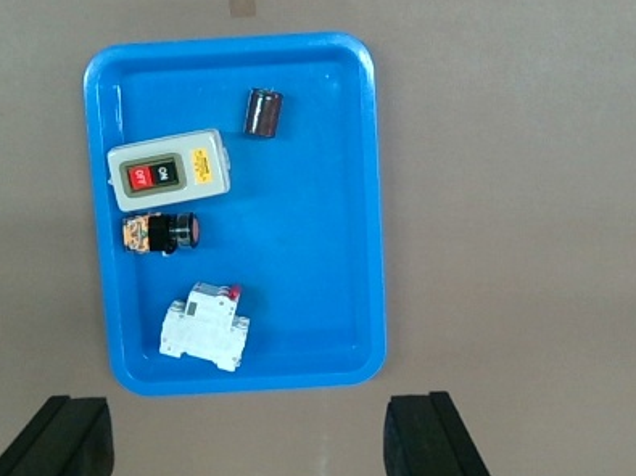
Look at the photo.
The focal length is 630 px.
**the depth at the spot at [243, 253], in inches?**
around 23.9 inches

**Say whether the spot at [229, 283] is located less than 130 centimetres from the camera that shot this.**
yes

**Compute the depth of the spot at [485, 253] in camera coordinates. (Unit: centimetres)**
around 61.7 centimetres

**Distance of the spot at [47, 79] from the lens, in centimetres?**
around 56.9 centimetres

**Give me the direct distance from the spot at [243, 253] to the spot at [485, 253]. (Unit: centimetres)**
around 23.5 centimetres

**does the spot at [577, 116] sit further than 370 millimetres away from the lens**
yes

